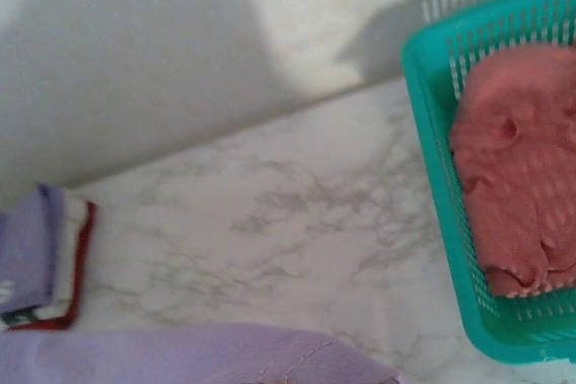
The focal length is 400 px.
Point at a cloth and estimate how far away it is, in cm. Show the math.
Position in the image: (551, 130)
Edge pixels: (549, 45), (549, 290)
Apparent size = 290 − 45 = 245 px
True size ≈ 24.1 cm
Distance from the camera = focal length × true size ÷ apparent size = 400 × 24.1 ÷ 245 = 39.3 cm
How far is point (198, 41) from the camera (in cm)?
48.8
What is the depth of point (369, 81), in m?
0.567
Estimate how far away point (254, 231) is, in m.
0.541
